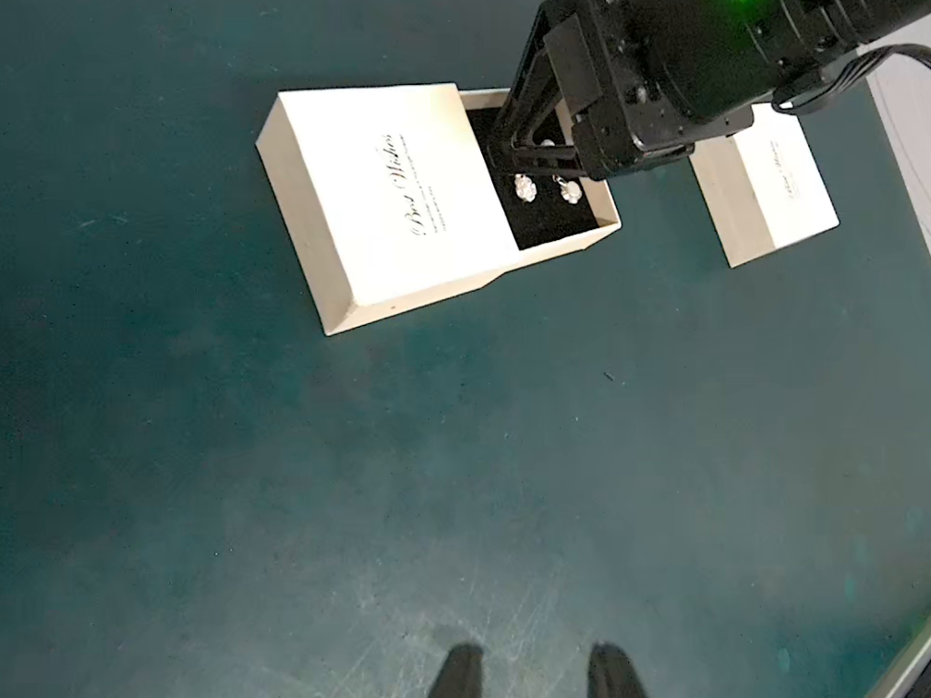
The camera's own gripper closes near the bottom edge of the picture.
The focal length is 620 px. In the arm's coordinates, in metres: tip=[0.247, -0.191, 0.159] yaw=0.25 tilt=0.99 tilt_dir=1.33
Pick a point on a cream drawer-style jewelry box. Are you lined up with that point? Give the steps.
Cream drawer-style jewelry box: pixel (380, 210)
Spot straight below the gripper: (282, 631)
Error right in the image ~ 0.006 m
Error up in the image ~ 0.135 m
Image right, in the arm's axes = (cos(yaw), sin(yaw)) = (cos(0.25), sin(0.25)) = (0.969, 0.247)
Image up, in the arm's axes = (-sin(yaw), cos(yaw)) = (-0.247, 0.969)
Move = error right * image right + error up * image up = 0.006 * (0.969, 0.247) + 0.135 * (-0.247, 0.969) = (-0.028, 0.132) m
Target = tip + move = (0.247, -0.191) + (-0.028, 0.132) = (0.219, -0.059) m
Distance to move = sqrt((-0.028)**2 + 0.132**2) = 0.135 m
Lined up (within 0.02 m)? 0.135 >= 0.02, so no
